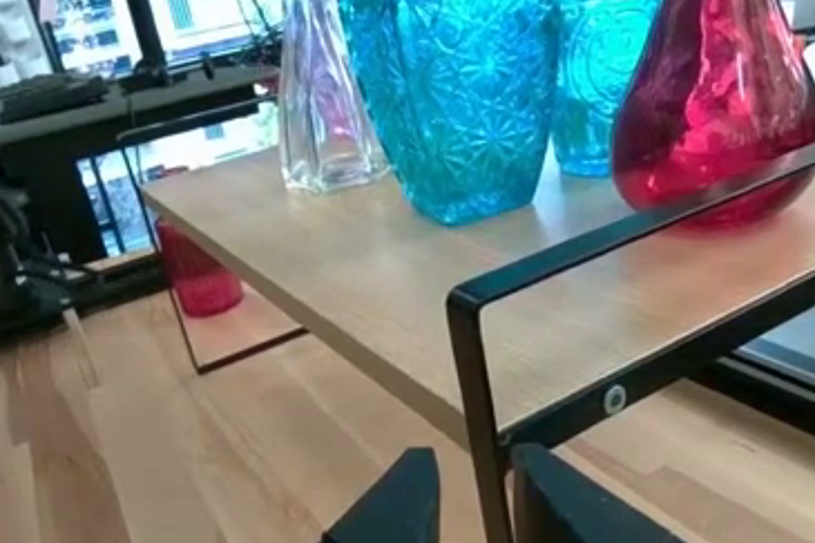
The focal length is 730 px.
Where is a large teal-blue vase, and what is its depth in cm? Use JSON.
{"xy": [449, 12], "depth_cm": 25.5}
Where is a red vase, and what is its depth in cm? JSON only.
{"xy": [722, 108], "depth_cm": 22.7}
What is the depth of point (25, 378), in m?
0.600
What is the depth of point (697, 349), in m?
0.189
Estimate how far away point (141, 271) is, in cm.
75.5
